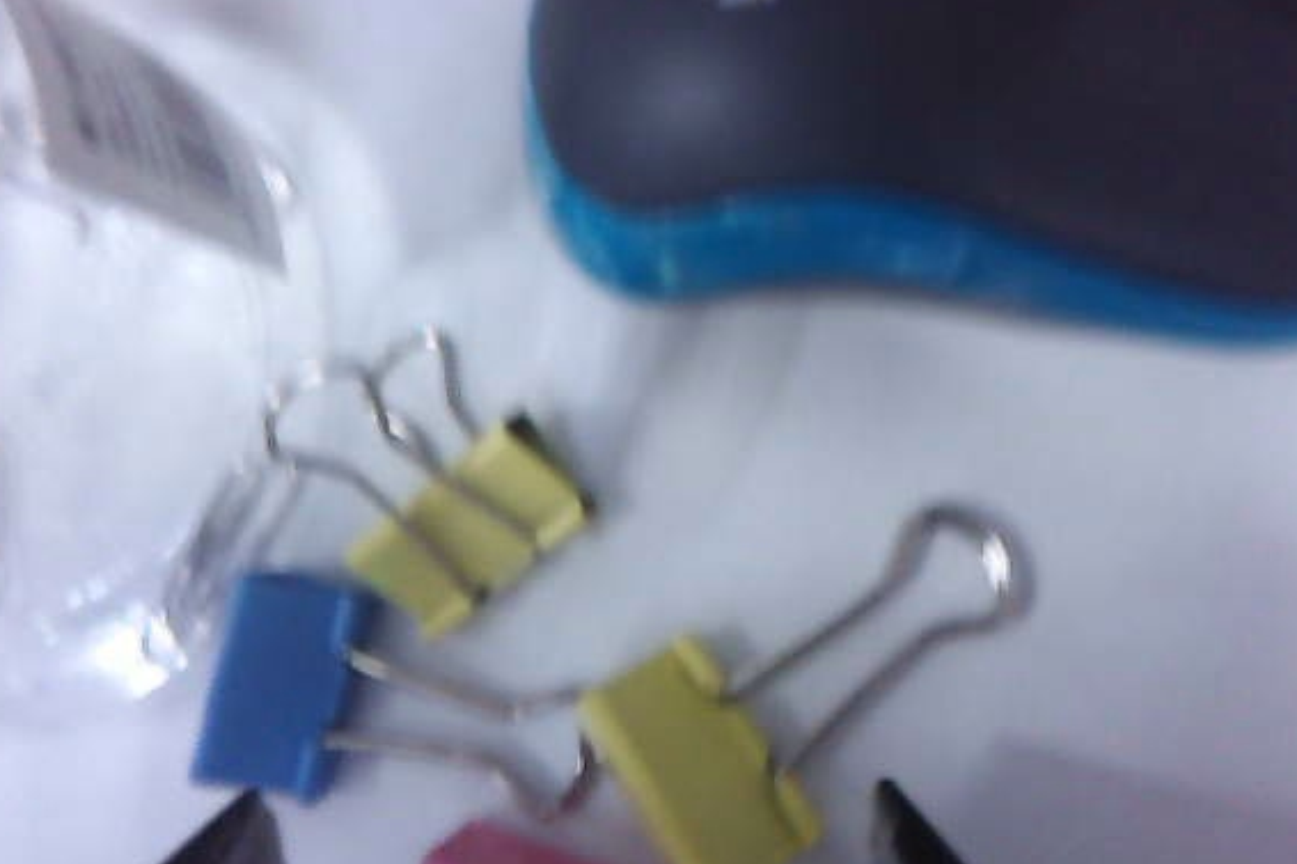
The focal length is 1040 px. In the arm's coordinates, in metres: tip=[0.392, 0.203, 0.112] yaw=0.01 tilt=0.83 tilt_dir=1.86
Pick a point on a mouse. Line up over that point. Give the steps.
Mouse: at (1064, 81)
Going straight down, the gripper lands at: (636, 779)
Error right in the picture ≈ 0.046 m
Error up in the picture ≈ 0.060 m
Picture right, in the arm's axes = (cos(yaw), sin(yaw)) = (cos(0.01), sin(0.01)) = (1.000, 0.010)
Picture up, in the arm's axes = (-sin(yaw), cos(yaw)) = (-0.010, 1.000)
Move = error right · picture right + error up · picture up = 0.046 · (1.000, 0.010) + 0.060 · (-0.010, 1.000) = (0.045, 0.060) m
Target = tip + move = (0.392, 0.203) + (0.045, 0.060) = (0.437, 0.263) m
Distance to move = √(0.045² + 0.060²) = 0.075 m
Lined up to begin with (within 0.02 m)? 0.075 ≥ 0.02, so no
